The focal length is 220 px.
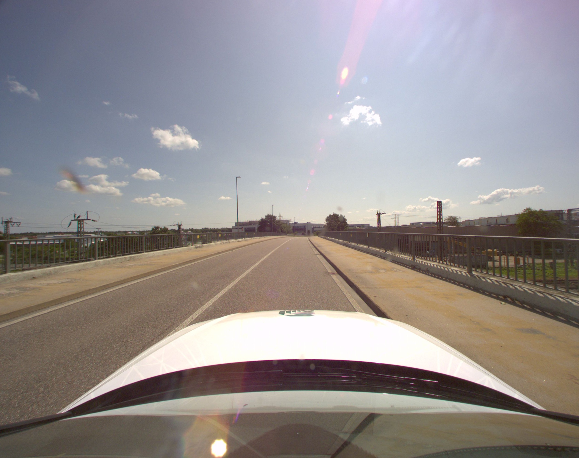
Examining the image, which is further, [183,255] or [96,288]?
[183,255]

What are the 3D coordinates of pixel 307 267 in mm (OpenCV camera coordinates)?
(538, 1548, 8544)

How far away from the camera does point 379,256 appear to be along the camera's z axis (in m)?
10.2

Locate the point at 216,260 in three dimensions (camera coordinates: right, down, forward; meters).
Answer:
(-3.83, 1.63, 10.75)

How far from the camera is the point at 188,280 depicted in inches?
257

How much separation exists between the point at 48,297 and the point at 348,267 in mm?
7766

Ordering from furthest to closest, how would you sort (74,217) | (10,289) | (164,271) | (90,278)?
(74,217) > (164,271) > (90,278) > (10,289)

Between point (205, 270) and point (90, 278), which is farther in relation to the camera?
point (205, 270)

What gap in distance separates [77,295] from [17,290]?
1.49m

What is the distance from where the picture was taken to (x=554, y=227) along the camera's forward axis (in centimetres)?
6340

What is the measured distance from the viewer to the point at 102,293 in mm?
5266

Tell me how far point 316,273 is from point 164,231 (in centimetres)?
7681

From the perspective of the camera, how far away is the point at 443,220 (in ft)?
87.6

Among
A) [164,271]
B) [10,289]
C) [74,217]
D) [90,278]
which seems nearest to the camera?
[10,289]

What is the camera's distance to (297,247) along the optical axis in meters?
18.7

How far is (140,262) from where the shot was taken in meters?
9.26

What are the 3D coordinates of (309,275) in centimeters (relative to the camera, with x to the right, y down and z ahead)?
(52, 156, 710)

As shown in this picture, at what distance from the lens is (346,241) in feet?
63.1

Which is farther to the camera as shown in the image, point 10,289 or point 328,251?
point 328,251

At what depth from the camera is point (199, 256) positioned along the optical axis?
11.2 metres

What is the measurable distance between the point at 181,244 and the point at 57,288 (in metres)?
9.48

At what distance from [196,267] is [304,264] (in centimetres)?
448

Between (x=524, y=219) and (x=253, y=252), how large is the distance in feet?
286
